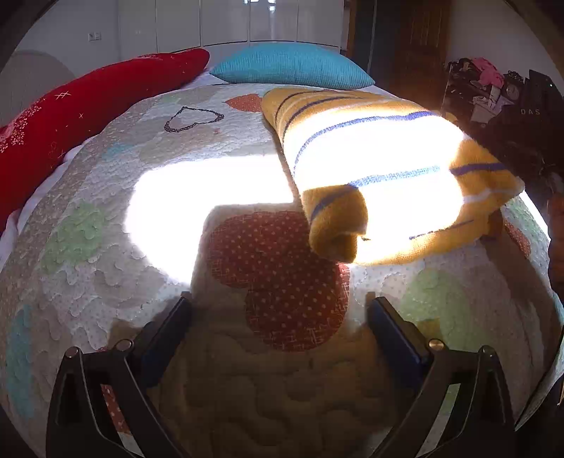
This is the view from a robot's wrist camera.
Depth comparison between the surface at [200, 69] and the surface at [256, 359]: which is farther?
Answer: surface at [200, 69]
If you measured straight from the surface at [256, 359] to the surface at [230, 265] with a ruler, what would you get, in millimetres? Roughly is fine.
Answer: 55
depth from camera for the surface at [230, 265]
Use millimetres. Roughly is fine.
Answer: 119
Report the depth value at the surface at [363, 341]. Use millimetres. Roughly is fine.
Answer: 90
